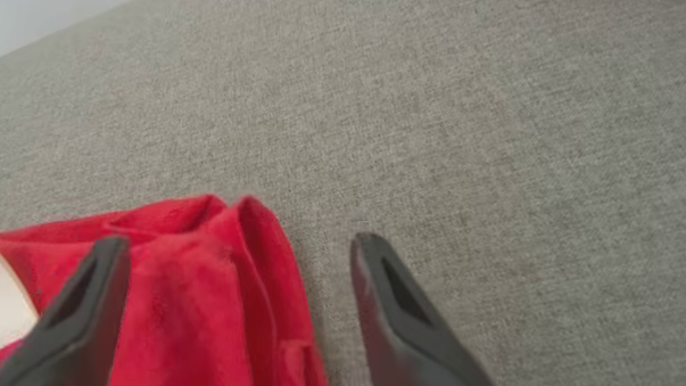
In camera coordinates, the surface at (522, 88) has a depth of 7.2 inches.
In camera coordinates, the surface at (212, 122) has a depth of 8.4 inches.
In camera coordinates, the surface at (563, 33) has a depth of 7.6 inches.
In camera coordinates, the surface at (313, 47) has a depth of 9.0 inches.
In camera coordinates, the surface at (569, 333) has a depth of 5.2 inches.
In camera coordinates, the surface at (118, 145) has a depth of 8.7 inches.
